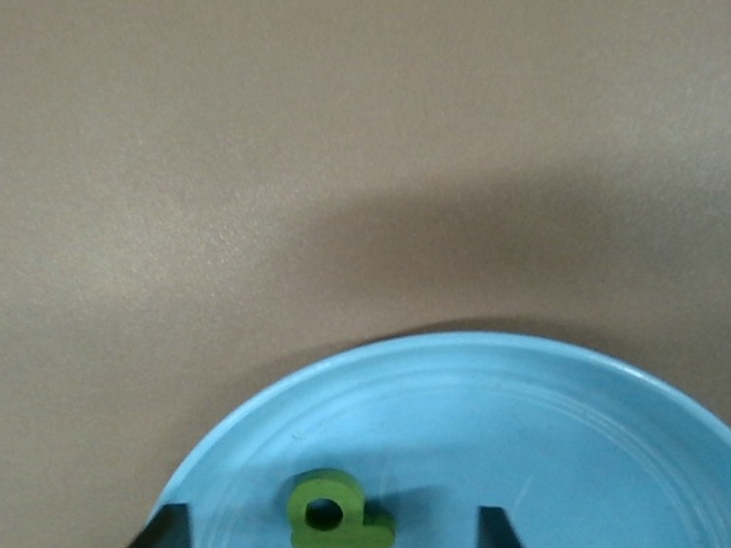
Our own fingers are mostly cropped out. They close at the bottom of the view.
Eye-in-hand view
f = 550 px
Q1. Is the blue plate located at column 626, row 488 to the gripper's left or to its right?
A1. Right

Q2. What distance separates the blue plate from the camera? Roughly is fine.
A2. 7 inches

